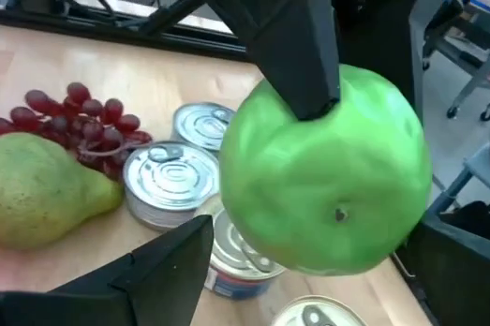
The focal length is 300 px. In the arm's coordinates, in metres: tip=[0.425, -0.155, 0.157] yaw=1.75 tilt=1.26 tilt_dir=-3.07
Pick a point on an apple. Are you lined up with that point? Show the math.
Apple: at (327, 185)
Going straight down, the gripper lands at: (306, 222)
Error right in the picture ≈ -0.005 m (as if seen from straight overhead; perspective puts the point's pixel right of the landing spot)
Error up in the picture ≈ -0.010 m (as if seen from straight overhead; perspective puts the point's pixel above the landing spot)
Picture right, in the arm's axes = (cos(yaw), sin(yaw)) = (cos(1.75), sin(1.75)) = (-0.178, 0.984)
Picture up, in the arm's axes = (-sin(yaw), cos(yaw)) = (-0.984, -0.178)
Move = error right × picture right + error up × picture up = -0.005 × (-0.178, 0.984) + (-0.010) × (-0.984, -0.178) = (0.011, -0.003) m
Goal = tip + move = (0.425, -0.155) + (0.011, -0.003) = (0.436, -0.158) m
Length of the move = √(0.011² + (-0.003)²) = 0.011 m
Lined up (within 0.02 m)? 0.011 < 0.02, so yes
